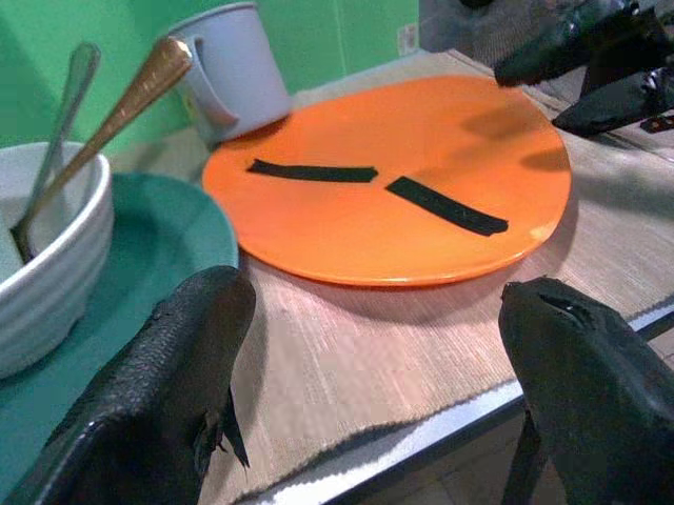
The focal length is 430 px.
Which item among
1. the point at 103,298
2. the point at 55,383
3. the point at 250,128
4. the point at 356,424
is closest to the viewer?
the point at 356,424

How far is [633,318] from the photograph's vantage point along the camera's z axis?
0.592ft

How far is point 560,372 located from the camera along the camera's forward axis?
0.075 meters

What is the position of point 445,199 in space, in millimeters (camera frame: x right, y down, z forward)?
(62, -32, 248)

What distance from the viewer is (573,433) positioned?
0.071 m

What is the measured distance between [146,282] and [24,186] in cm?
8.3

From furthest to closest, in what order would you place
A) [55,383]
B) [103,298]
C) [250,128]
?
[250,128], [103,298], [55,383]

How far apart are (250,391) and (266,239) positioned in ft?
0.293

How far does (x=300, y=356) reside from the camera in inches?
7.56

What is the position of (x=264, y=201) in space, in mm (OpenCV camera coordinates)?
(-48, -34, 273)

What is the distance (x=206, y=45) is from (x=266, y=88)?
50 millimetres

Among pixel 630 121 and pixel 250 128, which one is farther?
pixel 250 128

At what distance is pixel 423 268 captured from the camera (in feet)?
0.670

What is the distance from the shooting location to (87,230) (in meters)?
0.172

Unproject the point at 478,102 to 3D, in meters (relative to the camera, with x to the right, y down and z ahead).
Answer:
(0.104, -0.113, 0.315)

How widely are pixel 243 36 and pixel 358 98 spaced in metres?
0.107

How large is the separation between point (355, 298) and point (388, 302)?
0.016 meters

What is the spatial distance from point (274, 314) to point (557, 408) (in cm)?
15.3

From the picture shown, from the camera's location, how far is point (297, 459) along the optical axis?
15.9cm

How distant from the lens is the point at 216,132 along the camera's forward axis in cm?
30.9

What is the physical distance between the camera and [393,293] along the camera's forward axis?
8.21 inches

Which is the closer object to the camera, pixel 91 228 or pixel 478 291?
pixel 91 228

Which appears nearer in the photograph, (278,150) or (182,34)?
(182,34)
